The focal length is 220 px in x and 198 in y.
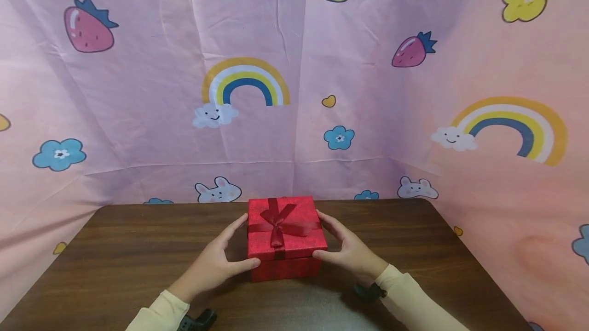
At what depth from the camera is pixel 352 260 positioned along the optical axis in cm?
40.3

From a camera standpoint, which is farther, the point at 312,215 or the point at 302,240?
the point at 312,215

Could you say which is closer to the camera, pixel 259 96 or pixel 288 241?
pixel 288 241

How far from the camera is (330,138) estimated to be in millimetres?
590

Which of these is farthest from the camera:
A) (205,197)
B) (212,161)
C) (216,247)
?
(205,197)

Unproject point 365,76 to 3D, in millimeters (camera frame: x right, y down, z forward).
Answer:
(147, -230, 518)

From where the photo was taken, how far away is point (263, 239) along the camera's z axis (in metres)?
0.41

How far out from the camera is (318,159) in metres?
0.61

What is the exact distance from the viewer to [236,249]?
0.51m

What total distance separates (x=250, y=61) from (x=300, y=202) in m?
0.35

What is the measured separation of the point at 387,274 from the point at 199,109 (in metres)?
0.53

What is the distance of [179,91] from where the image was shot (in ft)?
1.52

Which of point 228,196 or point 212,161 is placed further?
point 228,196

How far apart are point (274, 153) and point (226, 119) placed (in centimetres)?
14.8

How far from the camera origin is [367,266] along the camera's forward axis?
1.326 ft

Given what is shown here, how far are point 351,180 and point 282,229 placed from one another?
0.33 metres

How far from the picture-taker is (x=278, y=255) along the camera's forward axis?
41.1cm

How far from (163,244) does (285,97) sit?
0.49m

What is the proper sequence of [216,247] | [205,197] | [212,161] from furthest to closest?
[205,197] → [212,161] → [216,247]

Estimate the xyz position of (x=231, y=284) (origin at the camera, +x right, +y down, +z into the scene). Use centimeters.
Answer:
(-15.2, 28.1, 46.7)

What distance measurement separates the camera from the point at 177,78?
0.45 metres

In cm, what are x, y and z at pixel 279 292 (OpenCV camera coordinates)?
(-5.0, 30.3, 47.0)

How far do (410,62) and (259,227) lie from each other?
53.2 cm
